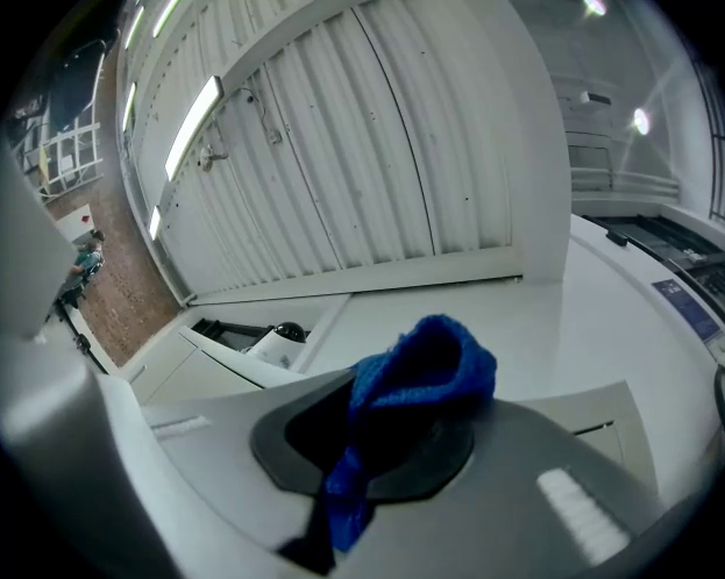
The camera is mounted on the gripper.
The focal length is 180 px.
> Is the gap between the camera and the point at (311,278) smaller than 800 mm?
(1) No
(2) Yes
(1)
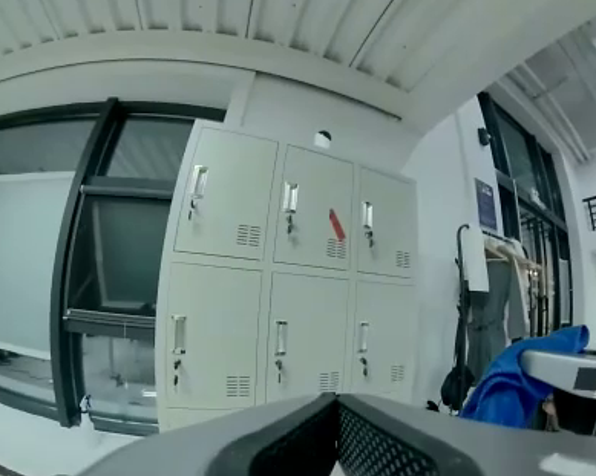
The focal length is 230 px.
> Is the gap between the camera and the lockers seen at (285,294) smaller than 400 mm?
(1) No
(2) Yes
(1)
